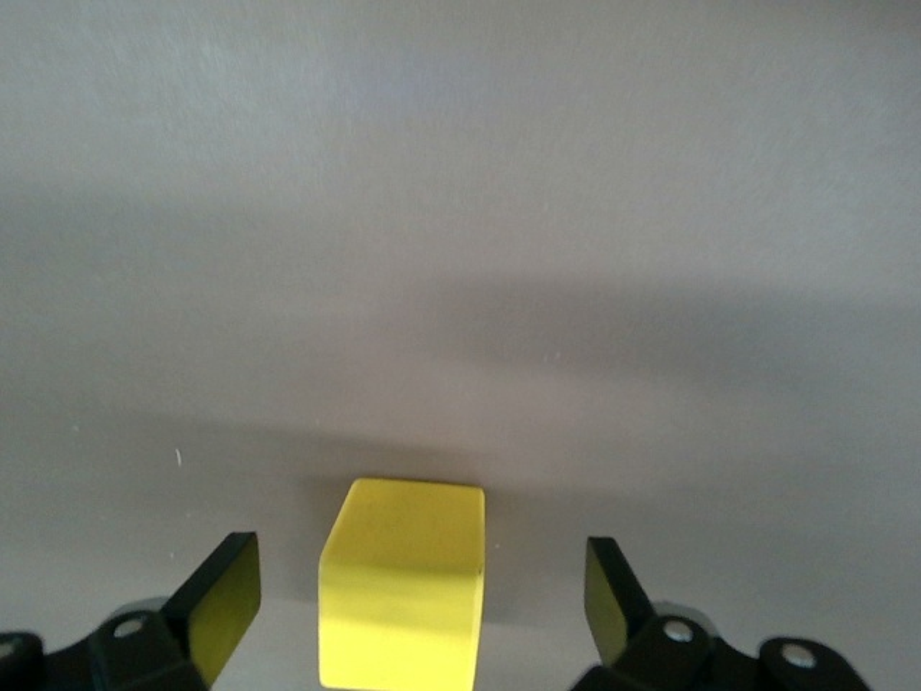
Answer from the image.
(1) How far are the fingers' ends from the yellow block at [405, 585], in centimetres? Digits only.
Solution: 1.1
